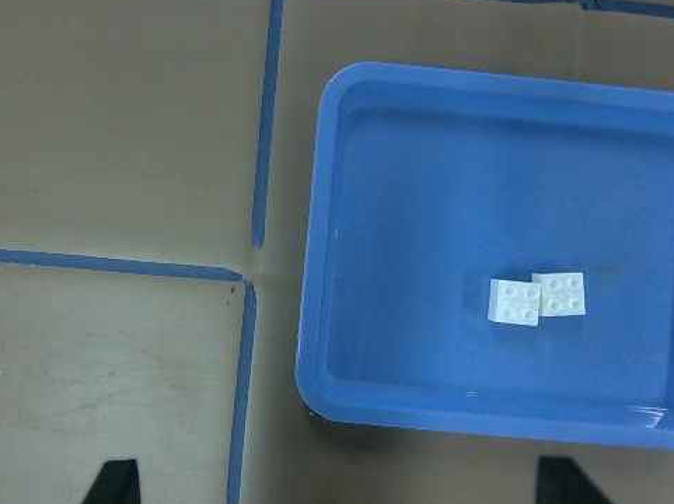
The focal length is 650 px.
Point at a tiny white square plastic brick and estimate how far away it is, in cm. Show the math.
Location: (513, 298)
Edges: (489, 300), (538, 304)
Apparent size = √((538 - 489)² + (304 - 300)²) = 49 px
Physical size ≈ 3.6 cm
Depth = focal length × physical size / apparent size = 650 × 3.6 / 49 = 47.8 cm
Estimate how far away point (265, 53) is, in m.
0.511
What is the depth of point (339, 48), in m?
0.512
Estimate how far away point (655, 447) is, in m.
0.479
